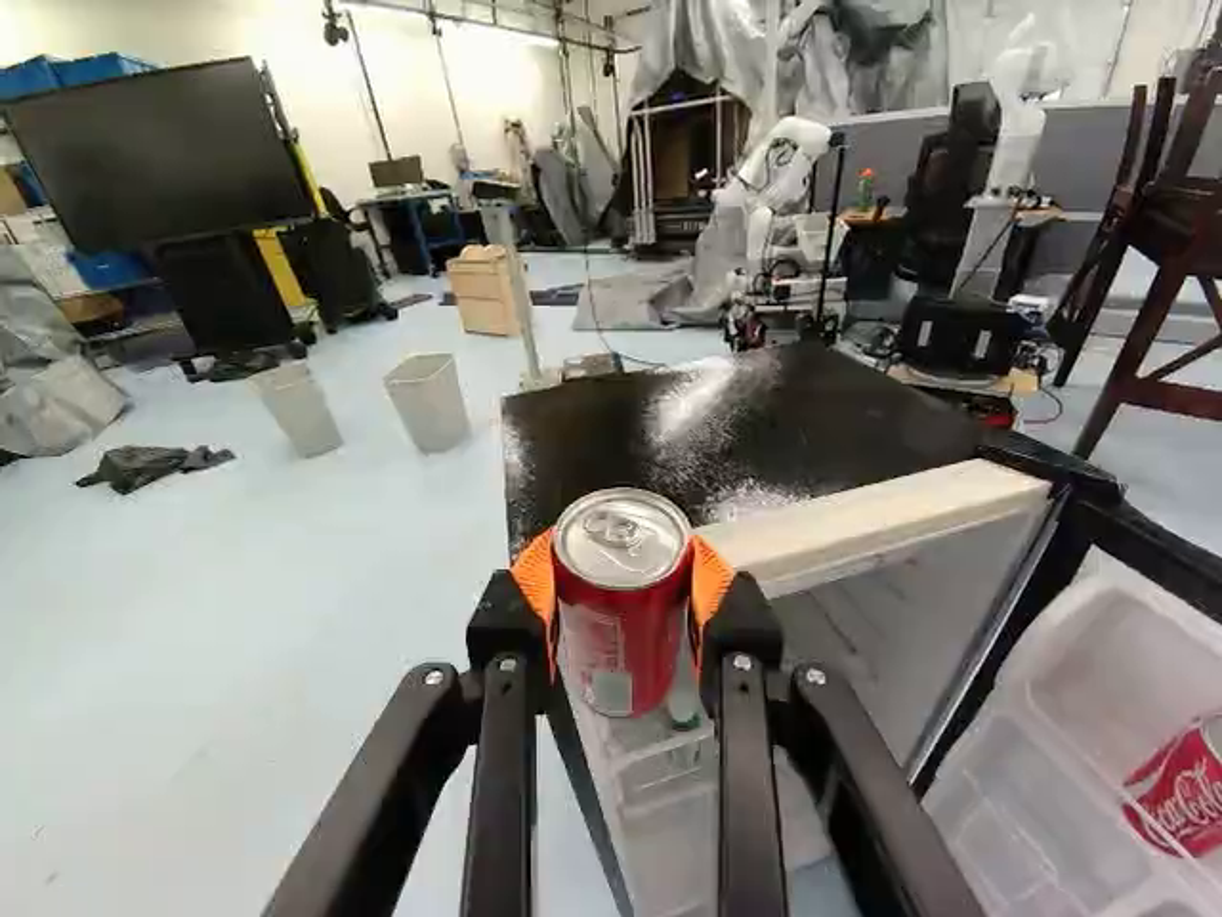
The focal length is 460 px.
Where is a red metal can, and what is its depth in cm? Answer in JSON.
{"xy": [621, 543], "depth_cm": 18.1}
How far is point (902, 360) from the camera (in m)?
1.58
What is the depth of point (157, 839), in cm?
89.4
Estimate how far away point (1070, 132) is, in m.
2.35
